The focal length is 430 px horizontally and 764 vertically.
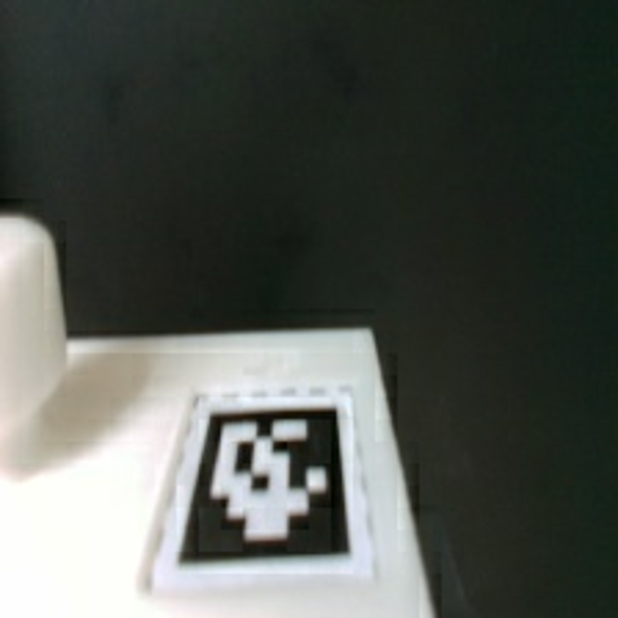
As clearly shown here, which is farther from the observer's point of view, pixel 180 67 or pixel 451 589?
pixel 451 589

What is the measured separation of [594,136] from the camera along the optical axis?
0.131 meters

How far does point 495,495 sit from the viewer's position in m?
0.153

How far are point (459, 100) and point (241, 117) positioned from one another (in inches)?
2.48

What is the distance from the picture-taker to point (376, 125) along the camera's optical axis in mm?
127

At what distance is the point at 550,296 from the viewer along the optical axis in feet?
0.458

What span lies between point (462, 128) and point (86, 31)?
0.350 feet

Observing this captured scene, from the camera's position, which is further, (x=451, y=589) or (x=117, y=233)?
(x=451, y=589)

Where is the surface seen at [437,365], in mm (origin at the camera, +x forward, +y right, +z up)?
(142, 40, -11)

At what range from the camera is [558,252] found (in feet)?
0.449

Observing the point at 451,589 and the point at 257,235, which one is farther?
the point at 451,589

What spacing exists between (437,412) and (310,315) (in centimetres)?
4.7

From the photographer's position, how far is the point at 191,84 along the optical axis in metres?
0.123

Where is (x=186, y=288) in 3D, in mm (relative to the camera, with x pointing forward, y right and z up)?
(134, -39, 3)

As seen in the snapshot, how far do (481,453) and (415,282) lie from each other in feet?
0.141

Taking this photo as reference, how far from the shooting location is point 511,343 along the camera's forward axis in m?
0.142

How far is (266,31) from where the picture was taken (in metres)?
0.121

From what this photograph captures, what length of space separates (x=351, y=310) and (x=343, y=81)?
39mm

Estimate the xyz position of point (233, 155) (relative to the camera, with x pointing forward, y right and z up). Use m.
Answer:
(0.127, -0.023, 0.024)

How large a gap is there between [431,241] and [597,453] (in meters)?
0.075

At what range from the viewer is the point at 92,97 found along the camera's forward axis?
4.82 inches
